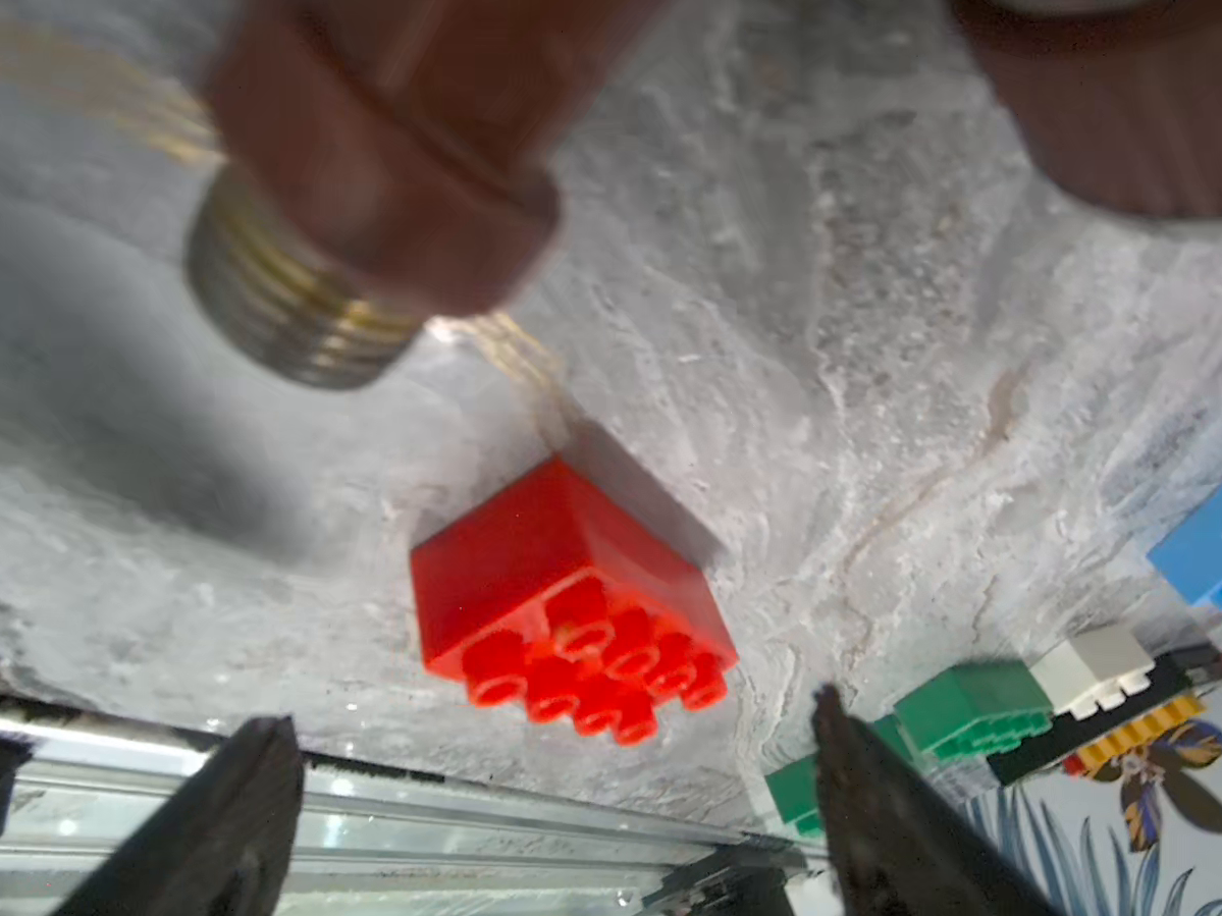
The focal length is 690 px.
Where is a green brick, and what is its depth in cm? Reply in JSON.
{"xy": [976, 706], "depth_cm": 26.9}
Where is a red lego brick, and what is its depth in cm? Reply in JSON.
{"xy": [569, 613], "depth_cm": 10.5}
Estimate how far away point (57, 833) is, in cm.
14.9
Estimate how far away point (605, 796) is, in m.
0.264
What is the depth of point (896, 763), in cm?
8.2
